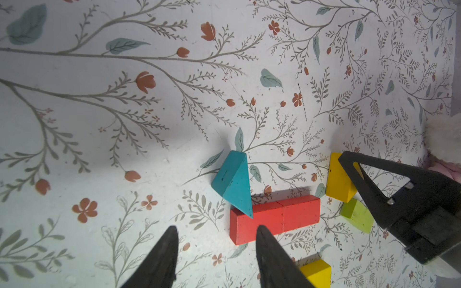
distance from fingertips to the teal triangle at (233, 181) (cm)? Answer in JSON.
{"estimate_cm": 4.8}
